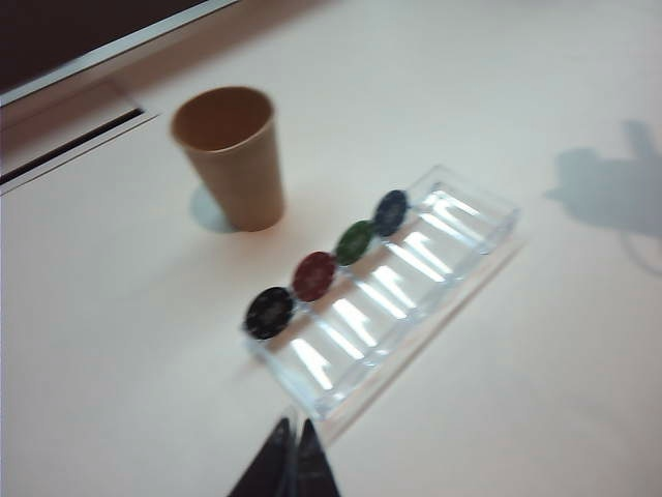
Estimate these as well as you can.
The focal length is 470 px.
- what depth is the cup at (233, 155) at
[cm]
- It's roughly 30.9 cm from the lens.
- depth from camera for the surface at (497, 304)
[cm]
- About 31.9 cm.
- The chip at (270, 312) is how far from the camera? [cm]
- Depth: 30.3 cm.
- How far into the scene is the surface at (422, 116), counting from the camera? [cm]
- It's 45.7 cm away.
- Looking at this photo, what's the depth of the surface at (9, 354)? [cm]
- About 32.7 cm.
